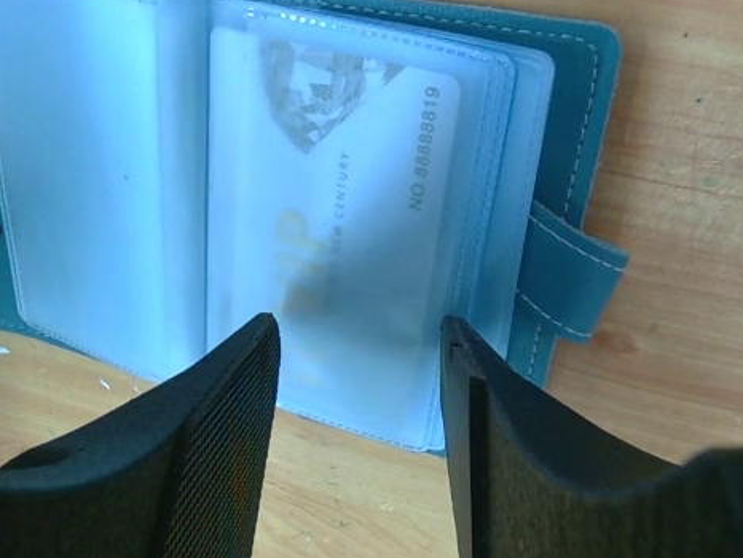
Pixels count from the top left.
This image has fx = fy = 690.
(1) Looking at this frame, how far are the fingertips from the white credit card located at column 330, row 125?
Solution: Approx. 4.5 cm.
